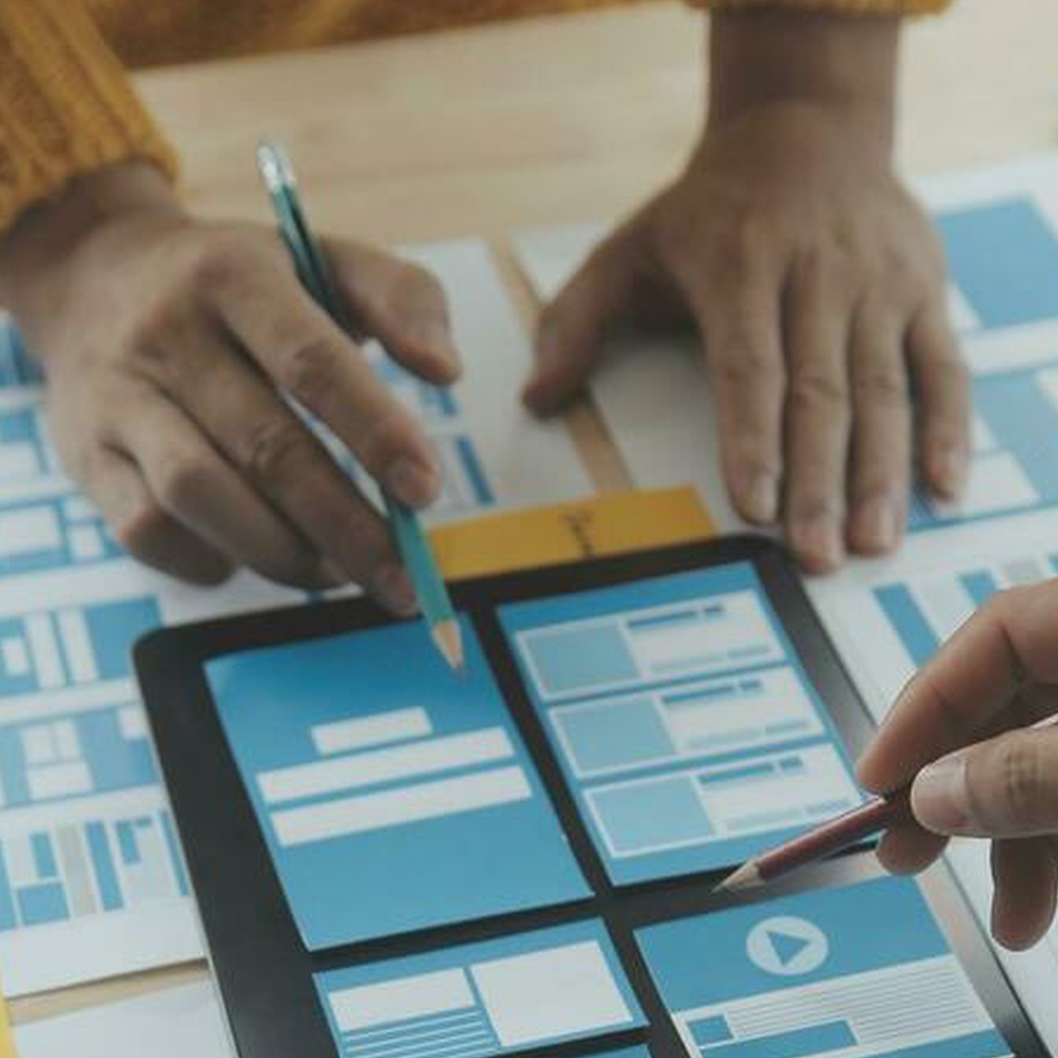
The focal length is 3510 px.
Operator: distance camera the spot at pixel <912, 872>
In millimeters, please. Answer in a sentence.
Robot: The depth is 793mm.
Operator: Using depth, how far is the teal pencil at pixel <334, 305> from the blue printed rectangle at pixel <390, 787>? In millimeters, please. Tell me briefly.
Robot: Roughly 158mm.
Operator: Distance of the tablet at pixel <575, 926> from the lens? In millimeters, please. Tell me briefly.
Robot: Looks like 789mm.
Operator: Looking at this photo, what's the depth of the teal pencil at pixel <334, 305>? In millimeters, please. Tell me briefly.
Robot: Approximately 906mm.
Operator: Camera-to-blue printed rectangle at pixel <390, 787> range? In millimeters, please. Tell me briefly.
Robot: Roughly 819mm.
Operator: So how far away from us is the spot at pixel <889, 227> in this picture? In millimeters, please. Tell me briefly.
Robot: Close to 963mm.
